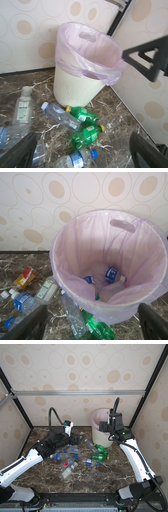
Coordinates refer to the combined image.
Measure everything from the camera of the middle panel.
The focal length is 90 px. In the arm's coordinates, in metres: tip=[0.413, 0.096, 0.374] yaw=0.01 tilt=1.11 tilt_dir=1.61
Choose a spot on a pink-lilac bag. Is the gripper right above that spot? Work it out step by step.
Pink-lilac bag: at (104, 241)
Where the gripper would land: (95, 318)
Offset right in the picture ≈ 0.040 m
Offset up in the picture ≈ 0.262 m
Picture right, in the arm's axes = (cos(yaw), sin(yaw)) = (cos(0.01), sin(0.01)) = (1.000, 0.010)
Picture up, in the arm's axes = (-sin(yaw), cos(yaw)) = (-0.010, 1.000)
Move = offset right · picture right + offset up · picture up = 0.040 · (1.000, 0.010) + 0.262 · (-0.010, 1.000) = (0.037, 0.262) m
Goal = tip + move = (0.413, 0.096) + (0.037, 0.262) = (0.450, 0.358) m
Distance to move = √(0.037² + 0.262²) = 0.265 m
Lined up (within 0.02 m)? 0.265 ≥ 0.02, so no
